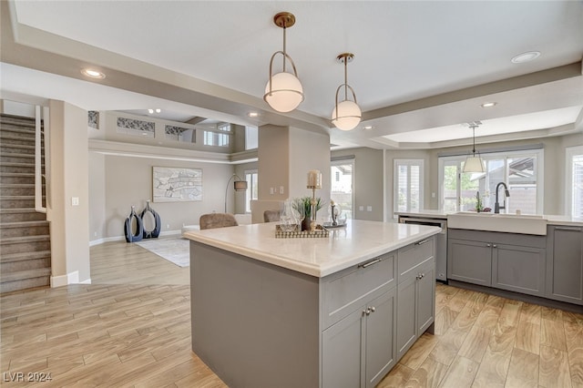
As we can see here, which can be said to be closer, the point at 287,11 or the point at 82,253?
the point at 287,11

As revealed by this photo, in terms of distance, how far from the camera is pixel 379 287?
1700 mm

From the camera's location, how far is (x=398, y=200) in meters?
6.99

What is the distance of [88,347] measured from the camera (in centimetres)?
226

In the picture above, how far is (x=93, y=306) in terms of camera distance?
306cm

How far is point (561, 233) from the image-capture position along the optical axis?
2934mm

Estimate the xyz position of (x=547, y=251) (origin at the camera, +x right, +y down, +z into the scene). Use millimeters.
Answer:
(2818, 638, 3002)

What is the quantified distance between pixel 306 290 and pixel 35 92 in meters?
4.12

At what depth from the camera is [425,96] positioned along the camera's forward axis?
349 cm

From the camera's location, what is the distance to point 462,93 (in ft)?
10.6

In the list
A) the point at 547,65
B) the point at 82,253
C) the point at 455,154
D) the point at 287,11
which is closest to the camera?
the point at 287,11

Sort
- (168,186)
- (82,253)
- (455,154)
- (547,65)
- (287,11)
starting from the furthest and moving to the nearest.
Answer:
(168,186)
(455,154)
(82,253)
(547,65)
(287,11)

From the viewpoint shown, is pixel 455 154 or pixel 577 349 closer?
pixel 577 349

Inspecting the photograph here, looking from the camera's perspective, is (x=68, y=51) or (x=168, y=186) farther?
(x=168, y=186)

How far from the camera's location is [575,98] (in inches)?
122

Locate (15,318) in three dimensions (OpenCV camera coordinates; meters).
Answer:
(-2.80, 1.26, 2.75)

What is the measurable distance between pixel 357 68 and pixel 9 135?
5.58m

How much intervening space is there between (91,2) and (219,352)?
8.25 ft

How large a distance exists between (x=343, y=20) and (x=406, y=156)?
5.61 metres

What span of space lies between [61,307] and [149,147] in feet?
17.4

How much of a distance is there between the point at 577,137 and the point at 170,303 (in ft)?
23.8

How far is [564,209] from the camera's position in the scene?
5.11 m

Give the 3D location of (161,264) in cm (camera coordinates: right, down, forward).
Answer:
(-234, 127, 490)
